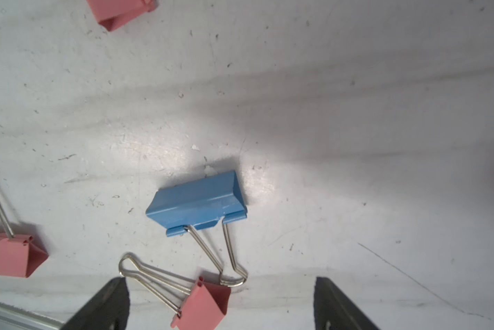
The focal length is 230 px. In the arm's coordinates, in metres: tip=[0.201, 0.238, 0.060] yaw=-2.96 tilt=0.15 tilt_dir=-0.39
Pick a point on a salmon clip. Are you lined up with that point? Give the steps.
Salmon clip: pixel (204, 310)
Spot straight below the gripper: (233, 218)
Gap right in the picture ≈ -0.018 m
Gap up in the picture ≈ -0.066 m
Picture right, in the arm's axes = (cos(yaw), sin(yaw)) = (cos(-2.96), sin(-2.96)) = (-0.984, -0.181)
Picture up, in the arm's axes = (-sin(yaw), cos(yaw)) = (0.181, -0.984)
Move = gap right * picture right + gap up * picture up = -0.018 * (-0.984, -0.181) + (-0.066) * (0.181, -0.984) = (0.006, 0.068) m
Goal = tip + move = (0.201, 0.238) + (0.006, 0.068) = (0.207, 0.306) m
Distance to move = sqrt(0.006^2 + 0.068^2) = 0.068 m
Lined up (within 0.02 m)? 0.068 >= 0.02, so no
